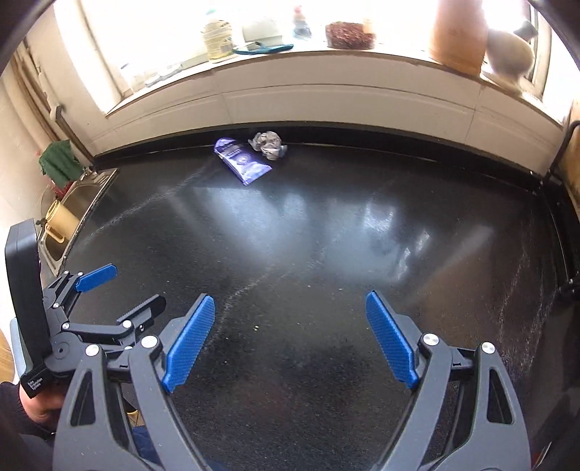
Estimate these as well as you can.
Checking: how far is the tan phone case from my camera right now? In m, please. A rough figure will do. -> Not in view.
What's the distance to pixel (221, 330) from the camera position? In m, please. A rough figure will do. -> Roughly 0.24 m.
Order pixel (394, 329) and the flat purple wrapper by distance to the camera: which is closest? -> Pixel (394, 329).
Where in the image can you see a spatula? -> No spatula visible.
Say which is nearer to the lens: the crumpled grey paper ball or pixel (434, 271). -> Pixel (434, 271).
